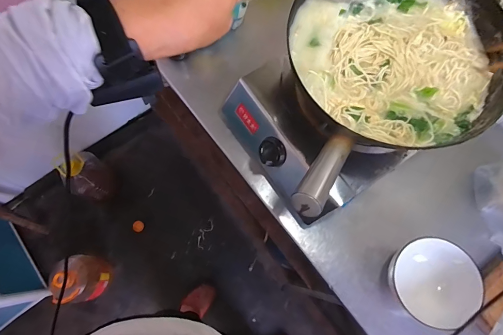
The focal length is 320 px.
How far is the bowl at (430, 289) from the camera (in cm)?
54.6
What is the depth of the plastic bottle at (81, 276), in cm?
113.3
